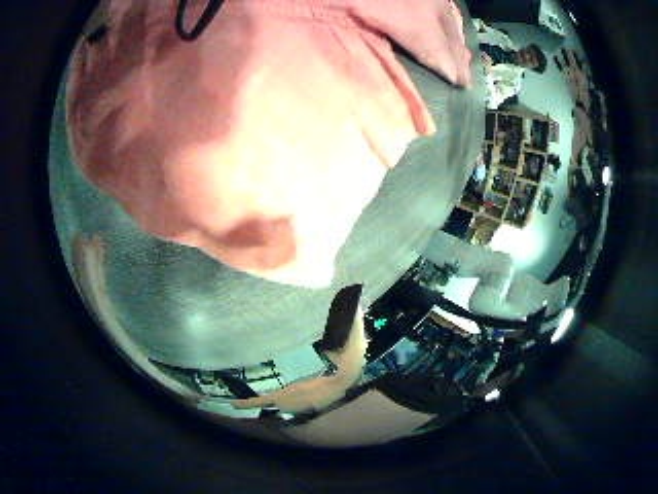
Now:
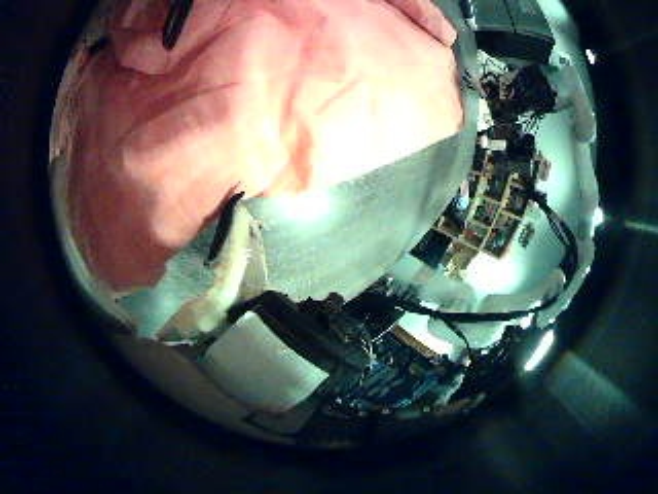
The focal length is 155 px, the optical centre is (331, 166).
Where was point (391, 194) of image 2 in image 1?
[421, 158]
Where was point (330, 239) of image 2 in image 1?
[359, 220]
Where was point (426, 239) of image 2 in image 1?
[451, 216]
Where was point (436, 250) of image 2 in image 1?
[459, 227]
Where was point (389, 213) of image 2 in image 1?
[421, 181]
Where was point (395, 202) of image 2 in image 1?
[426, 168]
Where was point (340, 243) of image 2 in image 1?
[371, 225]
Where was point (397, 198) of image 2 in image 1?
[427, 163]
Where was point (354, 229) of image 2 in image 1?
[386, 204]
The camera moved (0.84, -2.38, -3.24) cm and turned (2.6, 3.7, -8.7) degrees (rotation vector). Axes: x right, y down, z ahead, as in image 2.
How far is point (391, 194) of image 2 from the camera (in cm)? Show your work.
Same point in image 1: (421, 158)
Lens distortion: too large to triangulate
Estimated depth ≈ 19.1 cm
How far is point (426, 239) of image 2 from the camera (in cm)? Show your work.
Same point in image 1: (451, 216)
Lens distortion: too large to triangulate
Estimated depth ≈ 190.8 cm
